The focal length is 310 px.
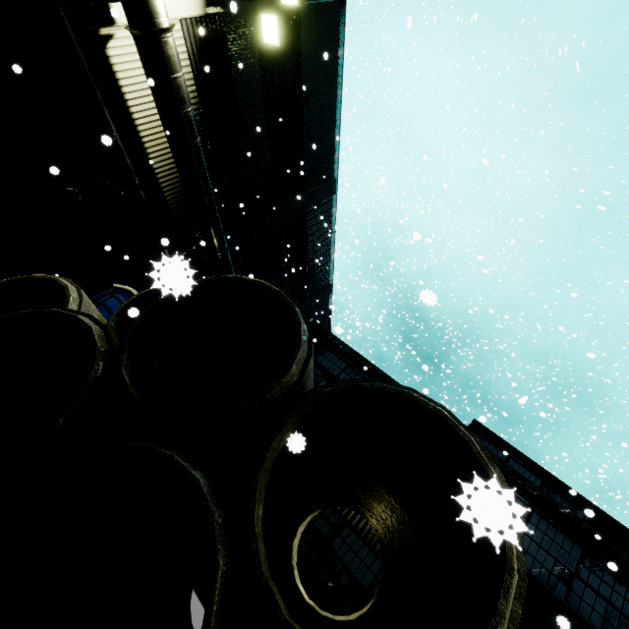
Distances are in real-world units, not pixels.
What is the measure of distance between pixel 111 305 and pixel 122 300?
0.93 feet

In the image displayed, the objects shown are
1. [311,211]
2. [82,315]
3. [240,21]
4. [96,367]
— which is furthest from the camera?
[311,211]

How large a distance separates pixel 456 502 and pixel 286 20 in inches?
595

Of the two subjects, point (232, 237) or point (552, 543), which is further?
point (232, 237)

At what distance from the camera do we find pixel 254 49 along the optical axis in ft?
35.9

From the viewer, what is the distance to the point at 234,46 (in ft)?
34.3

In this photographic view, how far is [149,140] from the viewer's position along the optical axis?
1011 centimetres

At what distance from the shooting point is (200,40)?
9.67m

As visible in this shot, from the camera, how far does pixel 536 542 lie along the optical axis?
26.5ft

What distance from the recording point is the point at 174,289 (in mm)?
1155

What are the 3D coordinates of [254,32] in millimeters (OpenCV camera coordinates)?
(-2048, -9541, 10656)

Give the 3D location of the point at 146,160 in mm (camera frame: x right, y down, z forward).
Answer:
(-5524, -5070, 10367)

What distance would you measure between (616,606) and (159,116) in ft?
56.2

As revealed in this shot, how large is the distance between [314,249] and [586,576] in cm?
1736

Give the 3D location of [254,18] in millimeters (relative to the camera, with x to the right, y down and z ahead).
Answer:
(-2001, -9812, 10414)

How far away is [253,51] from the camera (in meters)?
10.9

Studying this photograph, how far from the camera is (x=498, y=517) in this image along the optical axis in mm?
860

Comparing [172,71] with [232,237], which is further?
[232,237]

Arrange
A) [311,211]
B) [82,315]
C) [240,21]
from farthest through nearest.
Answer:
[311,211] > [240,21] > [82,315]

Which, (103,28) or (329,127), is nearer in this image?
(103,28)

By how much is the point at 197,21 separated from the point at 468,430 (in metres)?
12.7

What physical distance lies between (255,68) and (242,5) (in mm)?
1697

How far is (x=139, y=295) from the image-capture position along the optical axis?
19.2 feet
